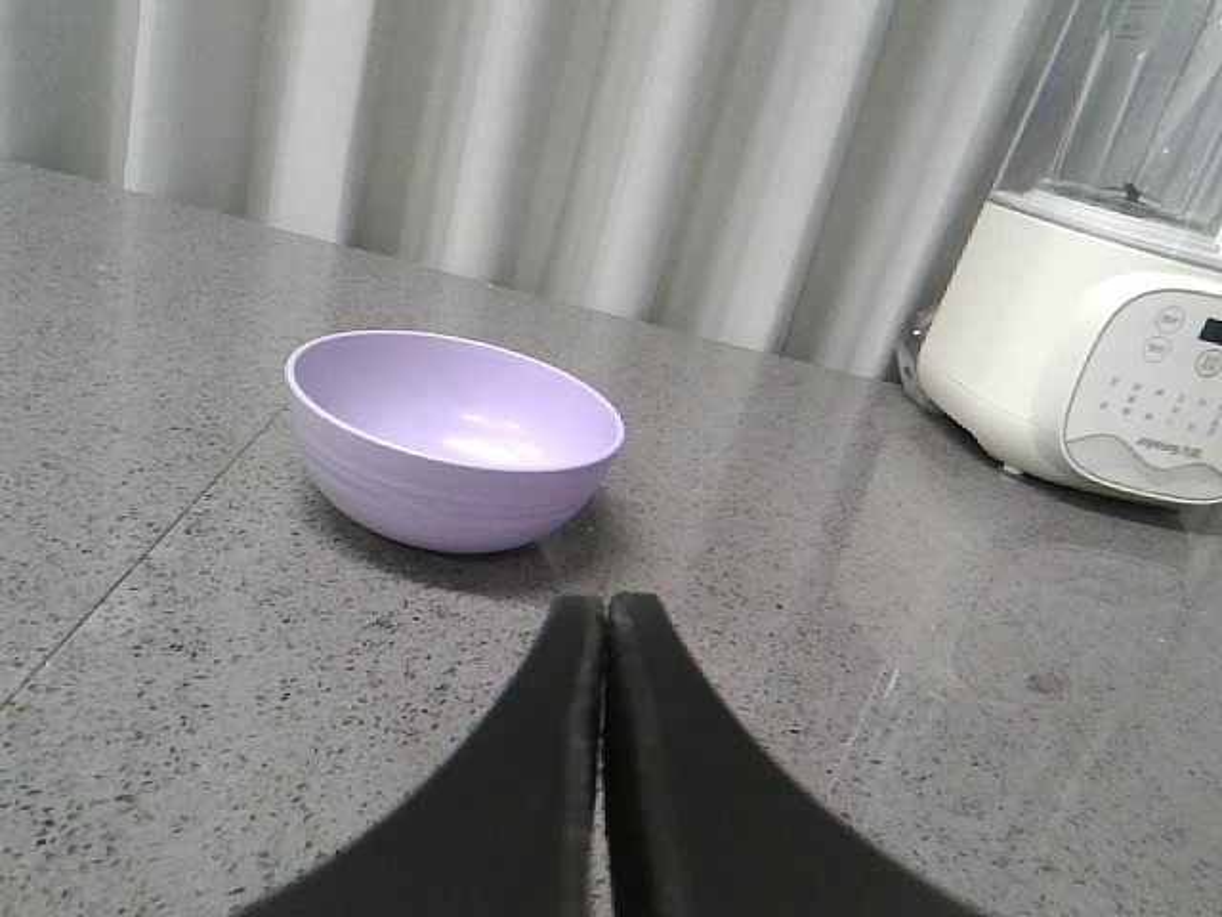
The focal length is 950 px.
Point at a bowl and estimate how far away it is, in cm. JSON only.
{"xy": [457, 436], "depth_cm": 43.9}
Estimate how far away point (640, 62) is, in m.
0.752
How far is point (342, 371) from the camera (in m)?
0.410
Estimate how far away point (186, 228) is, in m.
0.713
